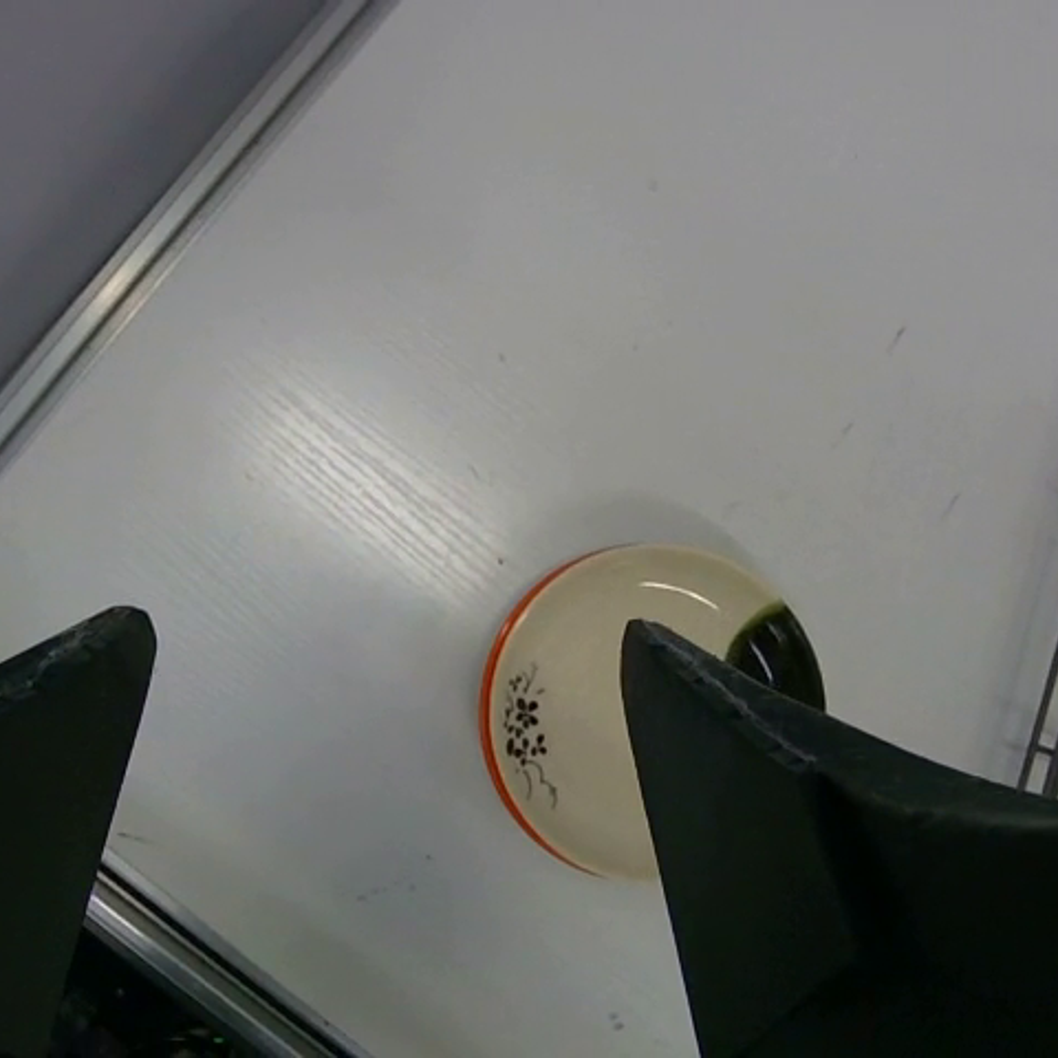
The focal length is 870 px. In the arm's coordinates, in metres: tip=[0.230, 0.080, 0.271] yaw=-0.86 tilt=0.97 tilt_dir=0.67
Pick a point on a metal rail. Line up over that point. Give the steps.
Metal rail: pixel (131, 265)
Where the gripper would land: (372, 619)
Gap right in the picture ≈ -0.121 m
Gap up in the picture ≈ 0.171 m
Picture right, in the arm's axes = (cos(yaw), sin(yaw)) = (cos(-0.86), sin(-0.86)) = (0.652, -0.758)
Picture up, in the arm's axes = (-sin(yaw), cos(yaw)) = (0.758, 0.652)
Move = gap right * picture right + gap up * picture up = -0.121 * (0.652, -0.758) + 0.171 * (0.758, 0.652) = (0.051, 0.203) m
Target = tip + move = (0.230, 0.080) + (0.051, 0.203) = (0.281, 0.283) m
Distance to move = sqrt(0.051^2 + 0.203^2) = 0.209 m
Lined up already (within 0.02 m)? 0.209 >= 0.02, so no
